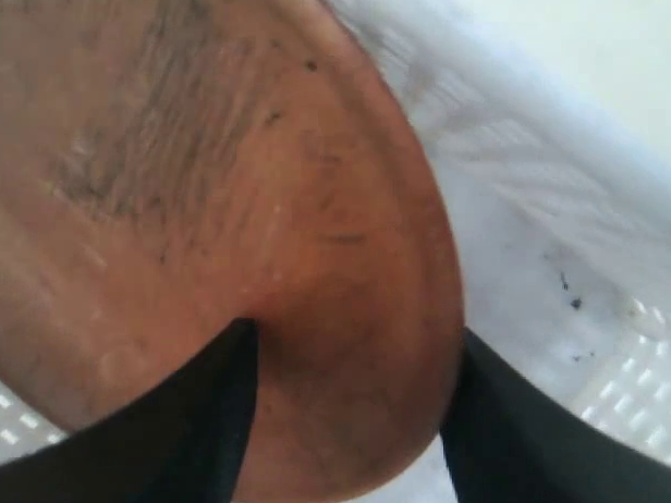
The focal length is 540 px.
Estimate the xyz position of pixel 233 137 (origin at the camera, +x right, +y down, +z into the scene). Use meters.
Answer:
(-0.019, -0.022, 0.102)

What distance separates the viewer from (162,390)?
0.280 feet

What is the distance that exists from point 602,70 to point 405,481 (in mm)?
130

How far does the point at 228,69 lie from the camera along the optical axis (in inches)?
3.71

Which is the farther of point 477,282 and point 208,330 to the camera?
point 477,282

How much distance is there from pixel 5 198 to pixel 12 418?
80 mm

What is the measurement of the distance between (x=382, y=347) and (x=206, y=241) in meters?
0.045

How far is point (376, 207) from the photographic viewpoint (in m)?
0.093

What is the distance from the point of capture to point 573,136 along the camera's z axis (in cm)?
14.4

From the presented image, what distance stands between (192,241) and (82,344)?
0.057 m

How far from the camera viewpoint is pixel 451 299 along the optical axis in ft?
0.314

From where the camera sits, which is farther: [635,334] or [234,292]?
[635,334]

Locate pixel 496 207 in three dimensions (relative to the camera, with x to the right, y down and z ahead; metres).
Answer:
(0.045, -0.012, 0.150)

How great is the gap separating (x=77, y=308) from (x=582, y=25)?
0.153 metres

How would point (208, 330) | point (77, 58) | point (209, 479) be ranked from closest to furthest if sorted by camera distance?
point (209, 479) < point (77, 58) < point (208, 330)

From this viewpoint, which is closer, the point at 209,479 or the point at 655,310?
the point at 209,479

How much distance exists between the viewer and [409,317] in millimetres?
100

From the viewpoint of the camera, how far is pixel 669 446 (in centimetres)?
15.9

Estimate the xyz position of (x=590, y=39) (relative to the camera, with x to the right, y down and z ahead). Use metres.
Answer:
(0.067, -0.055, 0.139)

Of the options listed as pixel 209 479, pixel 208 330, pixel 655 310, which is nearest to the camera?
pixel 209 479

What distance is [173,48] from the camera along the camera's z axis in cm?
9.7

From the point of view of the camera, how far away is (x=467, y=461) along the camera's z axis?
3.88 inches

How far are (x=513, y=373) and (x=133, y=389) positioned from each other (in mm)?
105
